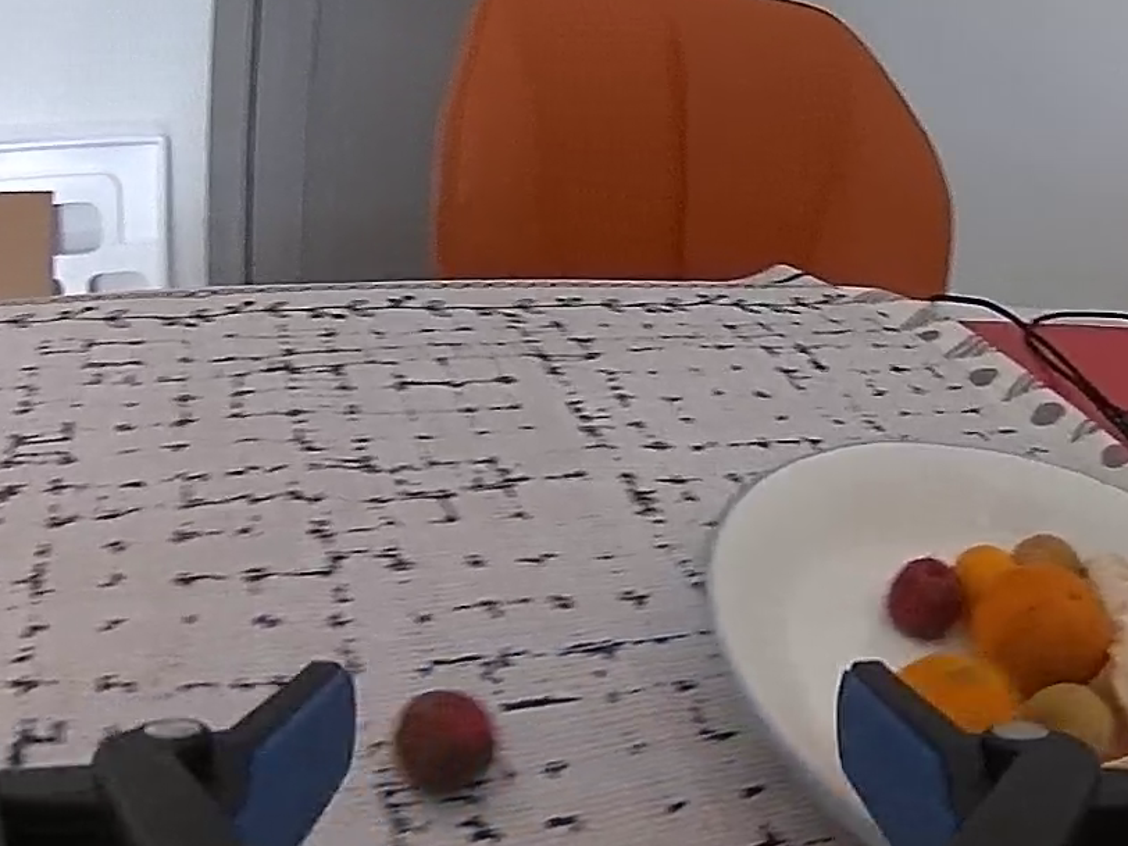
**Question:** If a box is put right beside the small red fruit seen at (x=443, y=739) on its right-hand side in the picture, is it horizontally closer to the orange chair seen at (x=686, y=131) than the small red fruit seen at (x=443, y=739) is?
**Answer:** Yes

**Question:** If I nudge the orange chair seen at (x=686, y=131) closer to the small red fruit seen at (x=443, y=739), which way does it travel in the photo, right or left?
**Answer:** Left

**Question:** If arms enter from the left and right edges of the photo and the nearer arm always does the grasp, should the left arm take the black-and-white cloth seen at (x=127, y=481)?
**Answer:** Yes

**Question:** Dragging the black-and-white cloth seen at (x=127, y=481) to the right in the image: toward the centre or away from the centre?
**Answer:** Toward the centre

